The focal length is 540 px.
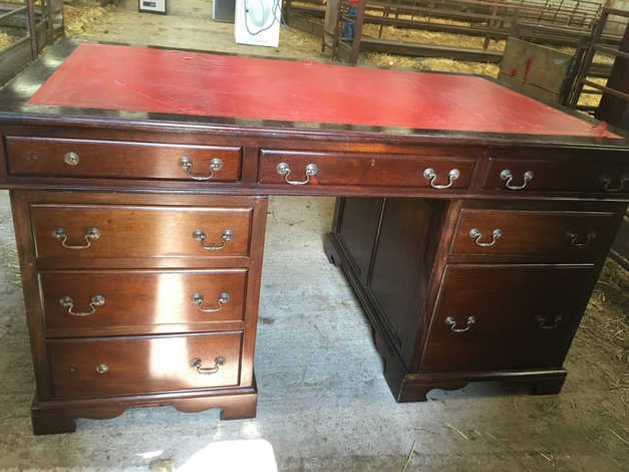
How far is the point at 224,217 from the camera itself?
164 cm

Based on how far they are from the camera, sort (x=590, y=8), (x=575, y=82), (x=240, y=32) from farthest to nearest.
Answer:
(x=590, y=8) → (x=240, y=32) → (x=575, y=82)

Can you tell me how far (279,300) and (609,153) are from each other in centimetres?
163

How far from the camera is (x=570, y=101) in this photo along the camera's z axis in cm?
463

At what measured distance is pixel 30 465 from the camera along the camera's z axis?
1728mm

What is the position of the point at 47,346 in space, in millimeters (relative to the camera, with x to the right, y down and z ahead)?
(-842, 350, 1707)

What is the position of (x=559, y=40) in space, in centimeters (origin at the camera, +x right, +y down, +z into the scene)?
(421, -335, 931)

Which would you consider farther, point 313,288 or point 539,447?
point 313,288

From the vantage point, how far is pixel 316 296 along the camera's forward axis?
2854 mm

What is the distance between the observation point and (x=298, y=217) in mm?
3691

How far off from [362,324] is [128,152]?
157 cm

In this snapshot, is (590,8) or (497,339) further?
(590,8)

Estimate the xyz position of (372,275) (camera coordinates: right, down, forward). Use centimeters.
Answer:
(28, 19, 258)

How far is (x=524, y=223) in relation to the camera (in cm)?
191

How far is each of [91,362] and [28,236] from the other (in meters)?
0.48

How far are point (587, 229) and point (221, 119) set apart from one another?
1.37 meters

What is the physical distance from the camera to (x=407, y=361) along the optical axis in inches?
84.9

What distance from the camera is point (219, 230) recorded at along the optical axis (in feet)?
5.45

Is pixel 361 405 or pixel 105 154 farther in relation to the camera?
pixel 361 405

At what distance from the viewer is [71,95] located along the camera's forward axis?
1.53 m

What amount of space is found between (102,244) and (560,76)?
449cm

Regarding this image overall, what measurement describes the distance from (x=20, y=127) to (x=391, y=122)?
1055 mm

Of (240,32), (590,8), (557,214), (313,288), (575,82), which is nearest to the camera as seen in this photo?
(557,214)
